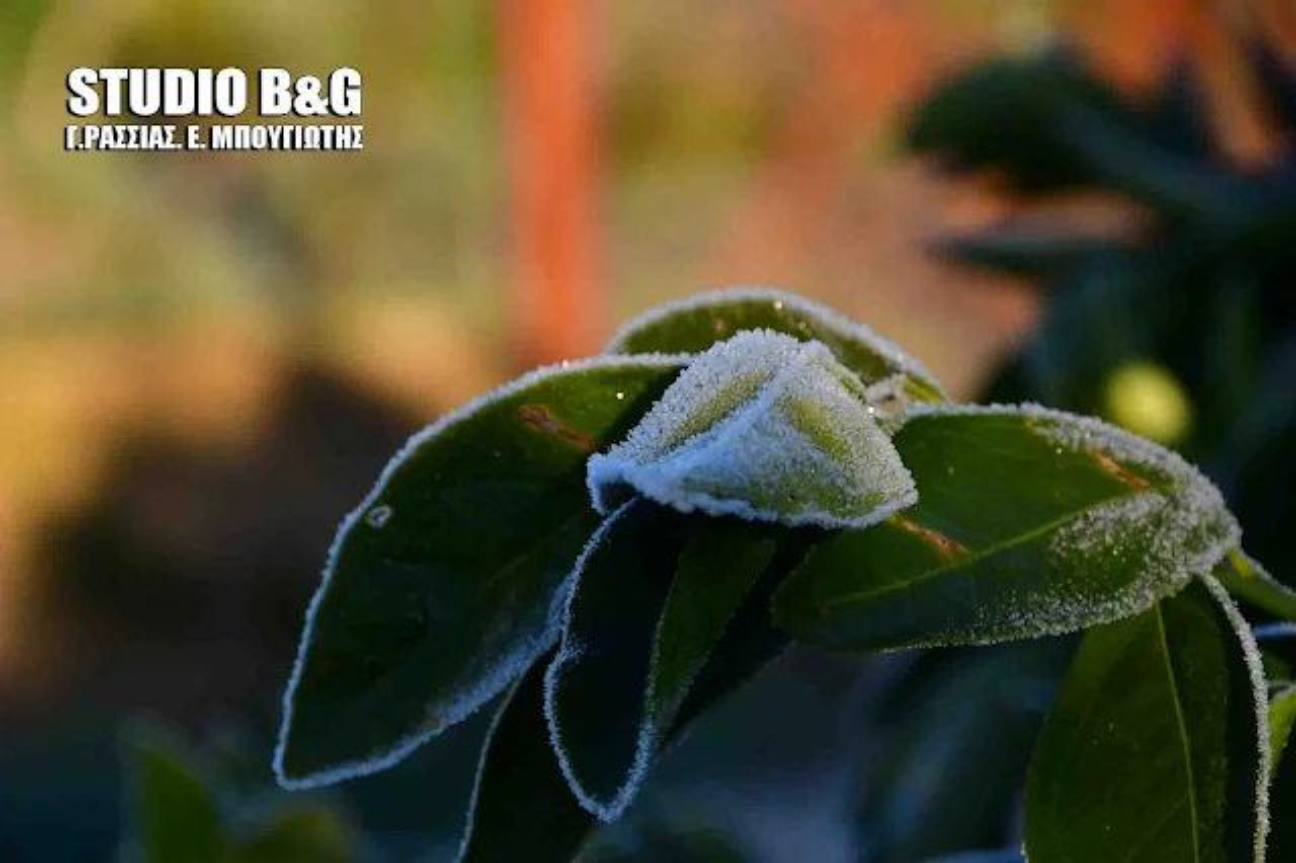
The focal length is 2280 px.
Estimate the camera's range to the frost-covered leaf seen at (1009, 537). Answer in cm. roughly 29.5 centimeters
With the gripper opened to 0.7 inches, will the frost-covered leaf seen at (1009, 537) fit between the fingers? no
